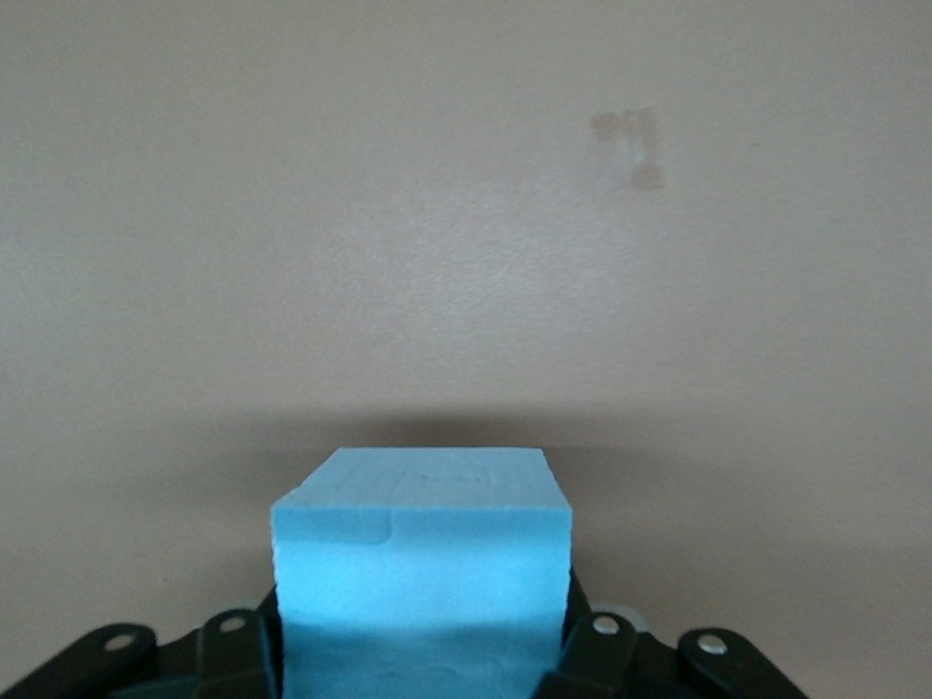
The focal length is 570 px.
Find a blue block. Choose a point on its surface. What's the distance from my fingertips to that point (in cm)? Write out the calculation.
Where the fingertips would meet: pixel (435, 569), depth ≈ 16.4 cm
Blue block: pixel (423, 559), depth ≈ 11.6 cm
Forward = object depth − fingertip depth = 11.6 − 16.4 = -4.8 cm
Right of the fingertips ≈ 0.1 cm
Down from the fingertips ≈ -2.0 cm
Total distance = √(forward² + right² + down²) = √((-4.8)² + 0.1² + (-2.0)²) = 5.2 cm
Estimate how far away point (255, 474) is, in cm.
19.9
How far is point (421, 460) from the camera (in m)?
0.147
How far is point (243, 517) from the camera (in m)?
0.200
